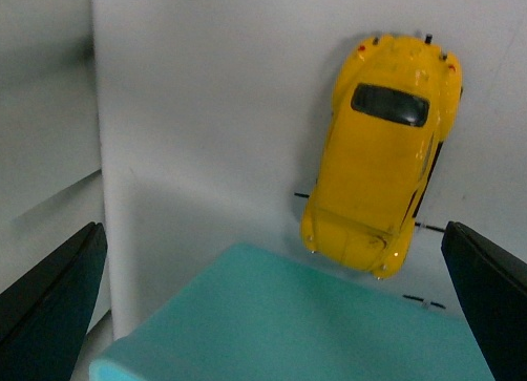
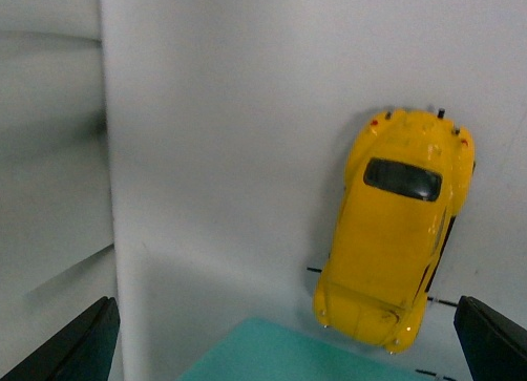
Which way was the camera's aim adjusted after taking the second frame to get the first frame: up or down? down
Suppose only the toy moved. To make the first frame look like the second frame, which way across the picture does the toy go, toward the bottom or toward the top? toward the bottom
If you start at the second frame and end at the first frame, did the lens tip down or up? down
